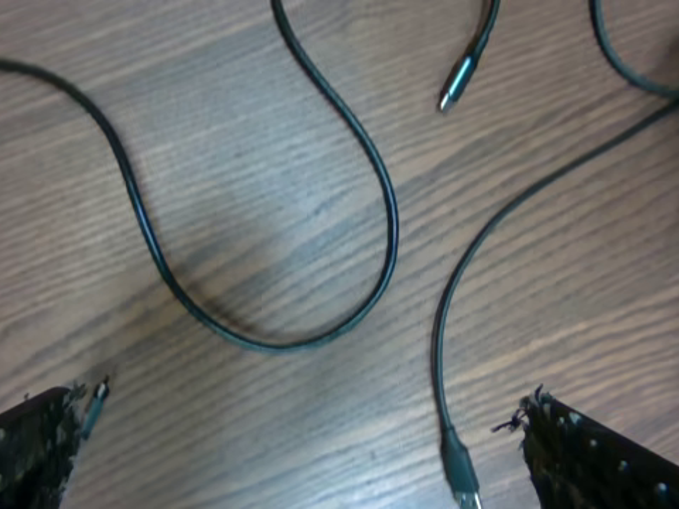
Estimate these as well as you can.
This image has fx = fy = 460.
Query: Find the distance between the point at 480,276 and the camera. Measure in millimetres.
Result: I'd estimate 264 mm.
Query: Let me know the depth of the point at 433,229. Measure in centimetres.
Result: 25.8 cm.
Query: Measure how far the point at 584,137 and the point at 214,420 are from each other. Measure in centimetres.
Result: Somewhere around 26.2 cm.
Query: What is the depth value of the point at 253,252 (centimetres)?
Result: Roughly 24.0 cm from the viewpoint.
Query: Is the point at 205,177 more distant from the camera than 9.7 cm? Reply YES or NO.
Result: YES
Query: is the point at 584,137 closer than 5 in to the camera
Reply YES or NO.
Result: NO
